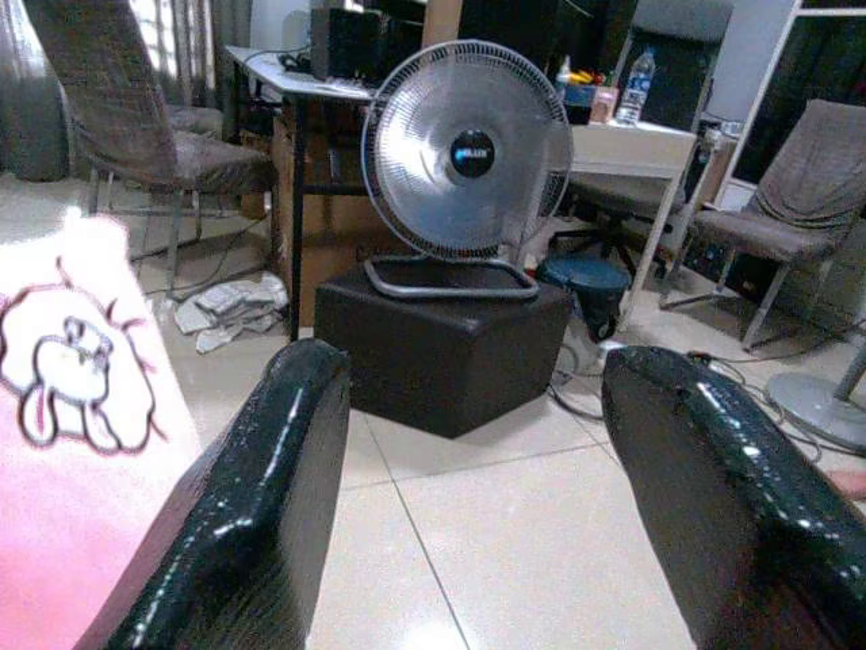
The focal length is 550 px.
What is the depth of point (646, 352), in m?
0.094
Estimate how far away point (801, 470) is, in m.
0.062
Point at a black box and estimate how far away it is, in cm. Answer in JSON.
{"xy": [474, 348], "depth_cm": 110.3}
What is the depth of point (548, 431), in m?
1.281
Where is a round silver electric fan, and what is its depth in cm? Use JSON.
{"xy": [467, 134], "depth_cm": 110.6}
